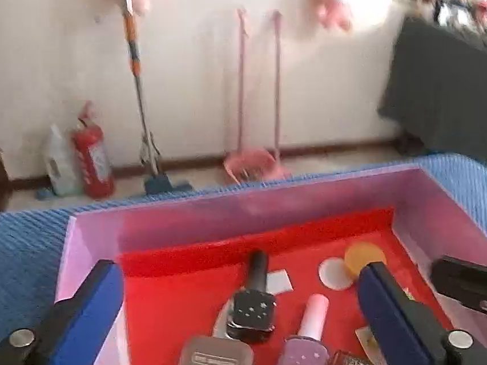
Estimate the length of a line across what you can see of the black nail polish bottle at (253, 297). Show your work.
Real size ≈ 3.1 cm
Edges: (232, 295), (275, 299)
Size in pixels = √((275 − 232)² + (299 − 295)²) = 43 px
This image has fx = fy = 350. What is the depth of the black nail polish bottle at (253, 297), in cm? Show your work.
Depth = focal length × real size / size in pixels = 350 × 3.1 / 43 = 25.2 cm
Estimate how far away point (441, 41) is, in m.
1.17
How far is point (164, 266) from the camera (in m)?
0.27
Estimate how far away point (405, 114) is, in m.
1.47
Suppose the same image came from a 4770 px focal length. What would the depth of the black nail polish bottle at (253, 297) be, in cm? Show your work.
Depth = focal length × real size / size in pixels = 4770 × 3.1 / 43 = 343.9 cm
